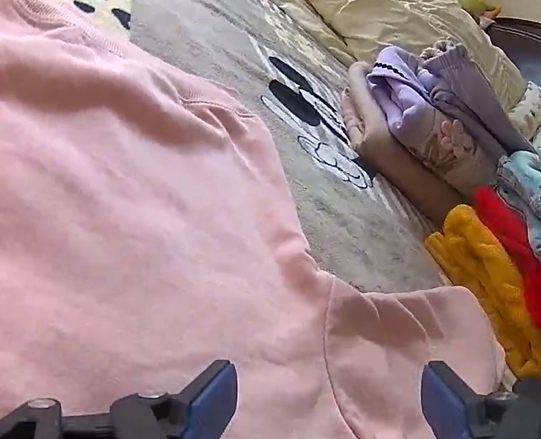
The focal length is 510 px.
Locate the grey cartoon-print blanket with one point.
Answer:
[221,23]

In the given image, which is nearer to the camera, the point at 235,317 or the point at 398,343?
the point at 235,317

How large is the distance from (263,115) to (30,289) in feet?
1.04

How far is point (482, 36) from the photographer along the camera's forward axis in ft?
3.59

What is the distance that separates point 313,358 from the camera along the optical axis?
230 millimetres

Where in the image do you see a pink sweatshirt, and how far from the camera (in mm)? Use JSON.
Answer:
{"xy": [24, 199], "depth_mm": 174}

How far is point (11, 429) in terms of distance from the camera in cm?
8.1

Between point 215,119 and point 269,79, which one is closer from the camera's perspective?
point 215,119

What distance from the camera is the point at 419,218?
21.18 inches

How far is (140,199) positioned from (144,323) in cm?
6.7

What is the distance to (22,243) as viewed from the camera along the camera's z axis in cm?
16.1

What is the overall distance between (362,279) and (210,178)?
12.2 cm

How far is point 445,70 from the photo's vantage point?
0.52 metres

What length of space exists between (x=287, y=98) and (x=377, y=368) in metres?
0.33

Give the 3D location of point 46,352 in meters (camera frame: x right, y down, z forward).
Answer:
(-0.069, 0.039, 0.140)

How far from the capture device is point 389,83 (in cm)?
58.9

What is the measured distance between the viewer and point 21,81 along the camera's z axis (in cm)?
21.1

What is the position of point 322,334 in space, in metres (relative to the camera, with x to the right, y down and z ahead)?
(0.024, 0.055, 0.238)

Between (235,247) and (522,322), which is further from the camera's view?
(522,322)
